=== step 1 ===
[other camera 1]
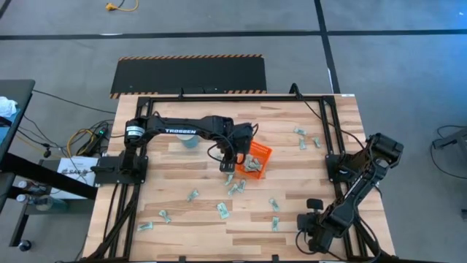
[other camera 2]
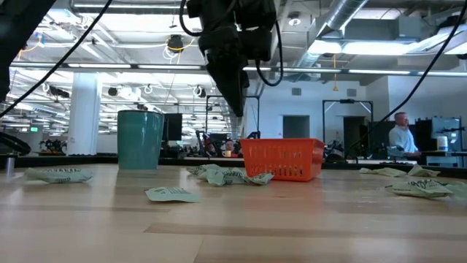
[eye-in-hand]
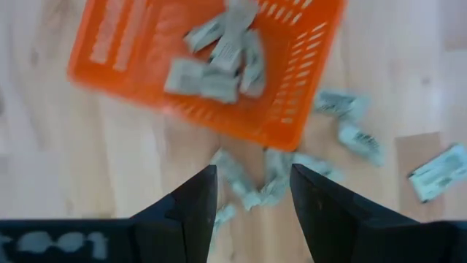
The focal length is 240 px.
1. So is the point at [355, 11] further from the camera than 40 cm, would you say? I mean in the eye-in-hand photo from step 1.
No.
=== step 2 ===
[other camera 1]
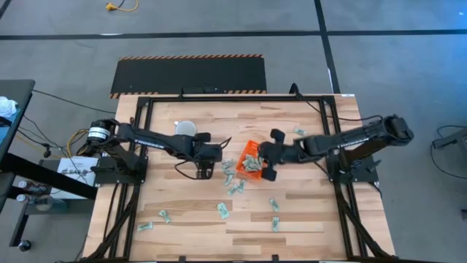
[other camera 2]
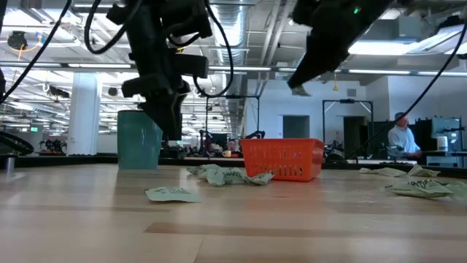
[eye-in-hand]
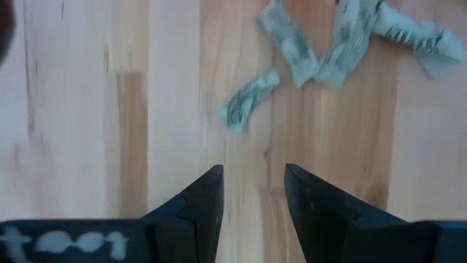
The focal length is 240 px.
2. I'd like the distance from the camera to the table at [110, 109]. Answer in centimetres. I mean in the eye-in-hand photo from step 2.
About 19.9 cm.
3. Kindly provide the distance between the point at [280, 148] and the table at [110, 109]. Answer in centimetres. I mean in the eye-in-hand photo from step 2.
About 14.4 cm.
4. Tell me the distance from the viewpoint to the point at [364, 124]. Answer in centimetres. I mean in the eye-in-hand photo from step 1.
About 21.8 cm.
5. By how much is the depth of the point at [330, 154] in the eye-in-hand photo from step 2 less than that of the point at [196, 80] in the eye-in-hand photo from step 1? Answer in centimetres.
3.6 cm.
